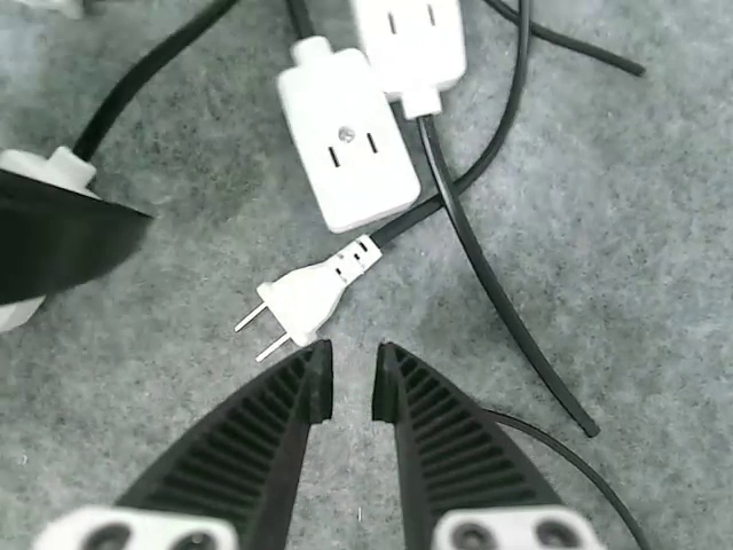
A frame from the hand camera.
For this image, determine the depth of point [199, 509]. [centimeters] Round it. From where the picture was taken, point [199, 509] is about 8 cm away.
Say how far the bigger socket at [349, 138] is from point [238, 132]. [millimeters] The distance of the bigger socket at [349, 138] from point [238, 132] is about 39 mm.
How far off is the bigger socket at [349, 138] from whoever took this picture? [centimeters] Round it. Relative to the camera, the bigger socket at [349, 138] sits at a depth of 16 cm.
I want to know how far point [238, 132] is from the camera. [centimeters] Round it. Along the camera's viewing axis, point [238, 132] is 17 cm out.
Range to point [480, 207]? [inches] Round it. Seen from the camera, point [480, 207] lies at a depth of 7 in.
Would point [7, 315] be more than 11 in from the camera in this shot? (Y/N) N.
